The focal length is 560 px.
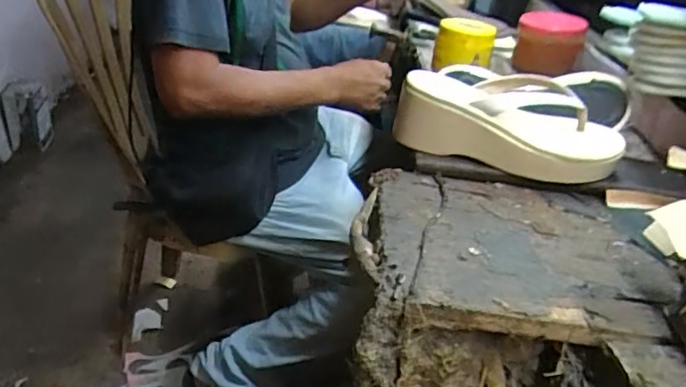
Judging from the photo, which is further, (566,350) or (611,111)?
(611,111)

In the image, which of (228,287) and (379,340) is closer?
(379,340)

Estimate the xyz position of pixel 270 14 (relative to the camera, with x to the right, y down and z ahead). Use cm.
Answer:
(-11.9, -29.6, 91.8)

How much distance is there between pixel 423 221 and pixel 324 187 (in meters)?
0.48

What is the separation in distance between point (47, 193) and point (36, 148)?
272 millimetres

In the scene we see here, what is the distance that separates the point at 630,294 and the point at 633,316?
0.03 metres

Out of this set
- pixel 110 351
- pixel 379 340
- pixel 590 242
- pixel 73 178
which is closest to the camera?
pixel 379 340

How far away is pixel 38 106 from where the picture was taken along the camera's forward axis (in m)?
2.00

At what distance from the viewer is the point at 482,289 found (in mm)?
451

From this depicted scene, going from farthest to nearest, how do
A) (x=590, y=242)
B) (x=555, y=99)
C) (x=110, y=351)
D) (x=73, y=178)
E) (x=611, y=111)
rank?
(x=73, y=178), (x=110, y=351), (x=611, y=111), (x=555, y=99), (x=590, y=242)

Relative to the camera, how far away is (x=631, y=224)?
583mm

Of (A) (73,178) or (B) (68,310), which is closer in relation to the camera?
(B) (68,310)

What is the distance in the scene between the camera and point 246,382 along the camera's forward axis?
1029 millimetres

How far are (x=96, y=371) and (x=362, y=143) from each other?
30.91 inches

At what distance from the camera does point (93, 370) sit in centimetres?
125.4

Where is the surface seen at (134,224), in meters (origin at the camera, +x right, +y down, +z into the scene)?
(-0.401, 0.059, 1.068)

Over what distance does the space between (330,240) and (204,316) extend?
0.54 m

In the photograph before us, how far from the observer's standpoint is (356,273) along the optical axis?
3.217ft

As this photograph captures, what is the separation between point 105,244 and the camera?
1.65 meters

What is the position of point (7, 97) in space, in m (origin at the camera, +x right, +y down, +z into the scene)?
(-1.169, -0.335, 1.934)

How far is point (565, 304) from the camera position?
0.45 metres

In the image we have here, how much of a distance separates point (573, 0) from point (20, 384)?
1.58 metres

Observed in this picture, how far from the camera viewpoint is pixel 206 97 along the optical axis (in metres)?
0.80
